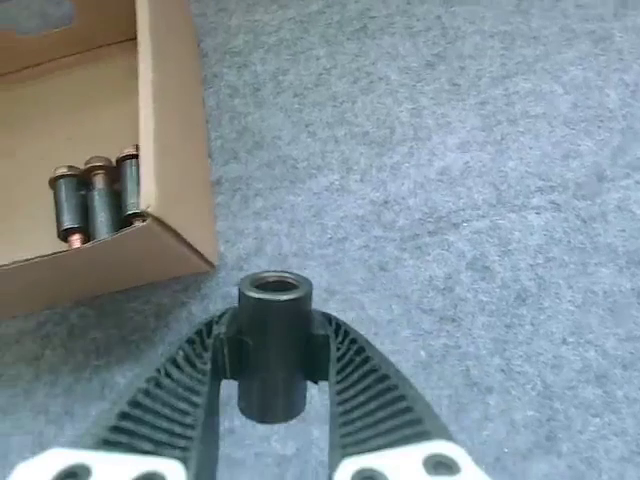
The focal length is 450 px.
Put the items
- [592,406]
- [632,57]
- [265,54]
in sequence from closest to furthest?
[592,406]
[632,57]
[265,54]

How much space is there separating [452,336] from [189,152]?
14.7 centimetres

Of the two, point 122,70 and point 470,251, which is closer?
point 470,251

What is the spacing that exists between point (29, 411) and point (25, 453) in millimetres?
19

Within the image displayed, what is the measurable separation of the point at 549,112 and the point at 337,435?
203 millimetres

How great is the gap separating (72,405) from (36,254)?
9.1cm

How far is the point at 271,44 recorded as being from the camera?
28.3 cm

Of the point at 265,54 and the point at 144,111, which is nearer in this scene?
the point at 144,111

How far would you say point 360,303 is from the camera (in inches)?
8.05

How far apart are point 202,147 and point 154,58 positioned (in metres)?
0.052

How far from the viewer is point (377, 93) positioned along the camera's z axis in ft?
0.817

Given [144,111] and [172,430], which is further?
[144,111]

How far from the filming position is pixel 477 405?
7.05 inches

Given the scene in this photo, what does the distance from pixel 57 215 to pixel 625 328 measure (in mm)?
265

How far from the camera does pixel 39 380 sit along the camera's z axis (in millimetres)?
228

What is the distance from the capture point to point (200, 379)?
0.318ft

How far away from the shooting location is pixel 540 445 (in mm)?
169

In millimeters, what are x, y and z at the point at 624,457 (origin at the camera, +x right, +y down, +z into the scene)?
(112, 80, 162)

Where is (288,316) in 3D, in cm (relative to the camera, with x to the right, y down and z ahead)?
(-0.6, 2.0, 10.9)

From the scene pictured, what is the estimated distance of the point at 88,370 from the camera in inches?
8.77

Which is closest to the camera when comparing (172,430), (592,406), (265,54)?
(172,430)

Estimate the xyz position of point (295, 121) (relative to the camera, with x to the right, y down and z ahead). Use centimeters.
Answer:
(-0.9, -6.3, 25.3)

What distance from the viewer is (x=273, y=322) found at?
0.358 feet
